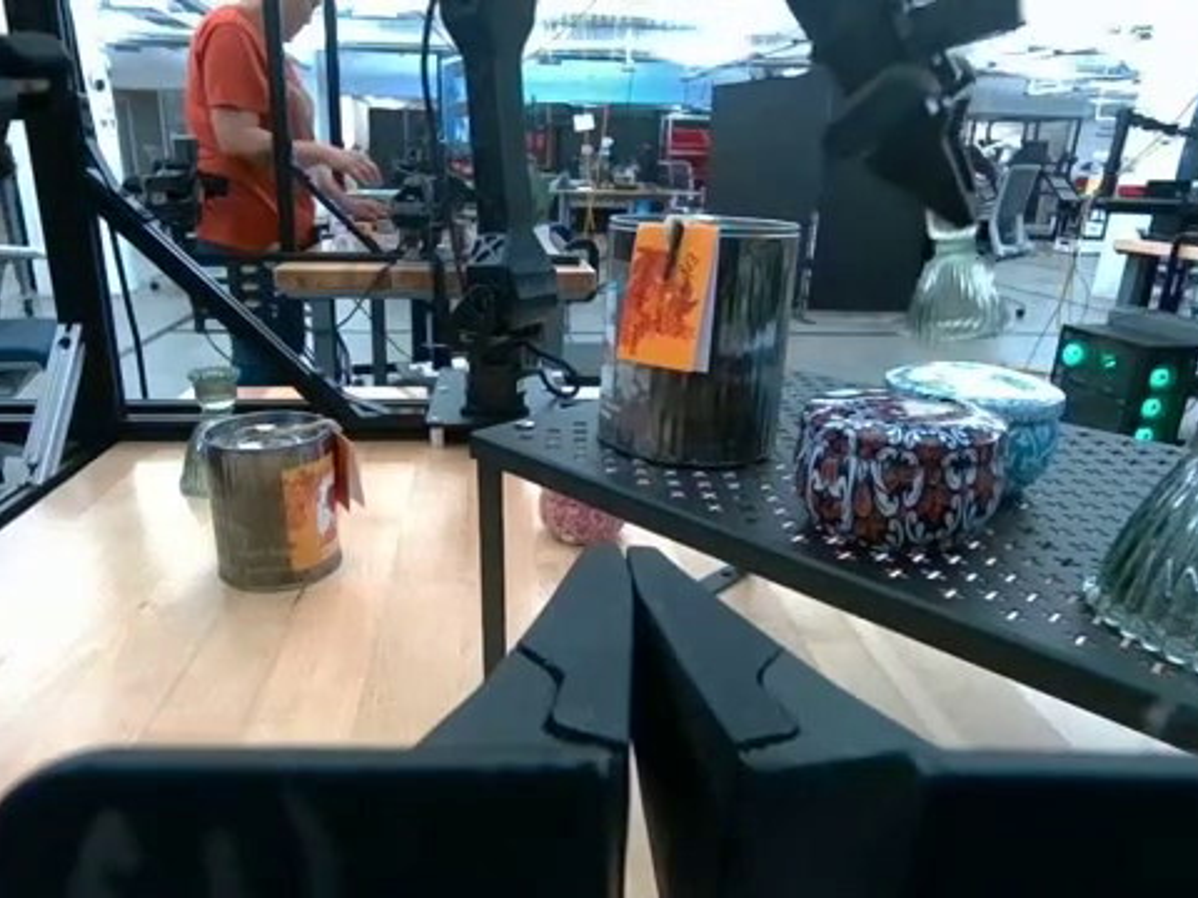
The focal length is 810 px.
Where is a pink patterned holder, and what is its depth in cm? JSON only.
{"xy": [897, 452], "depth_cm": 23.8}
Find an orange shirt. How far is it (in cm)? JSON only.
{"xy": [248, 223], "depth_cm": 196.0}
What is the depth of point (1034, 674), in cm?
20.4
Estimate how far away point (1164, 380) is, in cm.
304.6
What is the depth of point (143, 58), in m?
3.36
